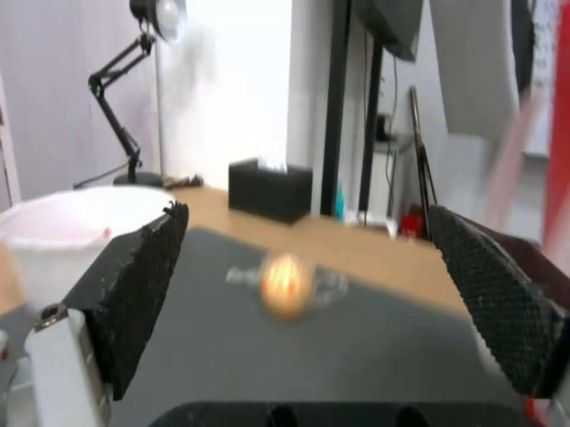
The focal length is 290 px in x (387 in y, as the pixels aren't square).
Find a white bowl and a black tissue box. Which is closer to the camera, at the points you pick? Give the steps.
White bowl: at (64, 233), depth ≈ 49.0 cm
Black tissue box: at (274, 194), depth ≈ 73.8 cm
Depths: 49.0 < 73.8
Closer to the camera: white bowl
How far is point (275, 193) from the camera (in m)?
0.73
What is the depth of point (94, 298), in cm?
7.2
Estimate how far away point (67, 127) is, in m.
1.09
